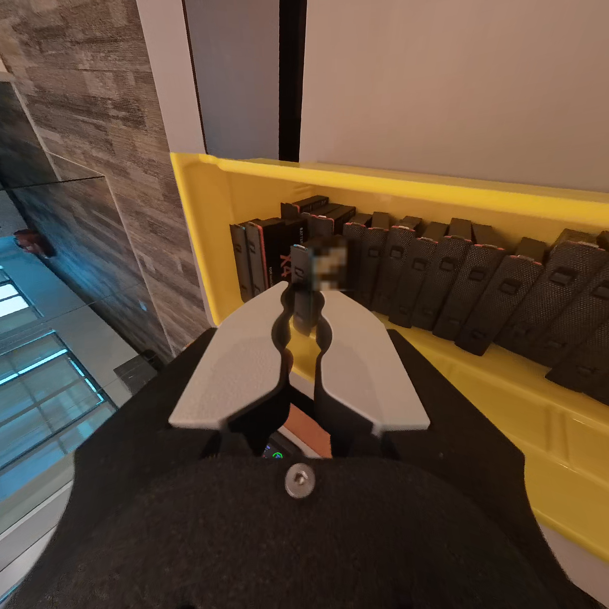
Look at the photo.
Give the 3D distance separating the surface at <129, 335> and the surface at <566, 75>. Reply in plain English.

They're about 544 centimeters apart.

The surface at <129, 335> farther than the surface at <566, 75> by? Reply in plain English.

Approximately 437 centimeters.

I'm trying to tell which is farther from the camera, the surface at <74, 243> or the surface at <588, 441>. Reply in plain English.

The surface at <74, 243>, I'd say.

